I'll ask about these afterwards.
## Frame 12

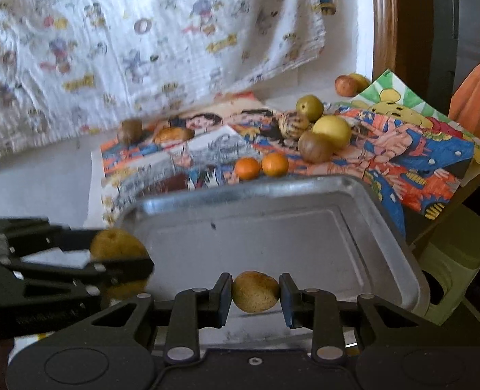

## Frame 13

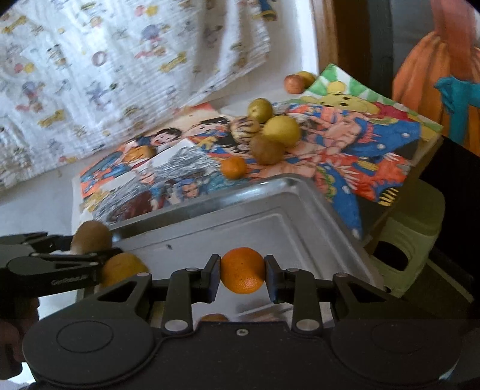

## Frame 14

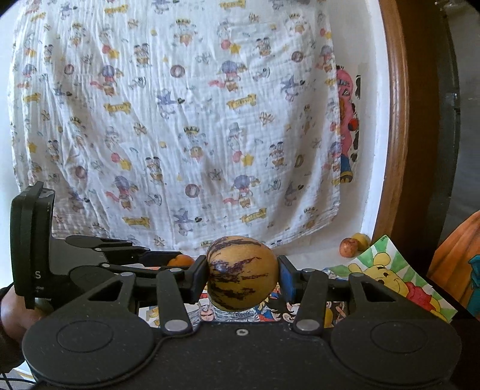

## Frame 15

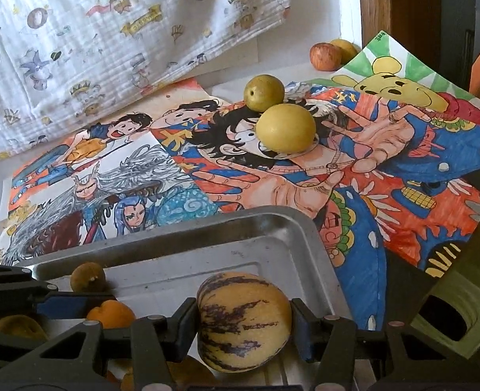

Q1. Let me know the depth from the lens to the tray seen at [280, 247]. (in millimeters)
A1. 211

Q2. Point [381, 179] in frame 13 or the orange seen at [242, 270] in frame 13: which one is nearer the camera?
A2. orange seen at [242, 270] in frame 13

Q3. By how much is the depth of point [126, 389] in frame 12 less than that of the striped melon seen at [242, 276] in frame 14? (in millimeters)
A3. 80

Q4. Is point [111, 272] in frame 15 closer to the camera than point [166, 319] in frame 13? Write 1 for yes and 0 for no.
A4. 0

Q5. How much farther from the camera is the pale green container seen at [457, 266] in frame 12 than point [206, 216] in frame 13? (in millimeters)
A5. 196

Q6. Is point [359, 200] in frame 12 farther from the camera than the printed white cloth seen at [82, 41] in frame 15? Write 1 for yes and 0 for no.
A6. 0

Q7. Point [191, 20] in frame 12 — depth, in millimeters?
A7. 425

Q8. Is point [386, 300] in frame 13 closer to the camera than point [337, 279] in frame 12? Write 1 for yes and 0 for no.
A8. 1

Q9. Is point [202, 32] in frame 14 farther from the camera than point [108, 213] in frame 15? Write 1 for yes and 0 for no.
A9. 1

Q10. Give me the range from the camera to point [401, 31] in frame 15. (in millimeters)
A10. 484

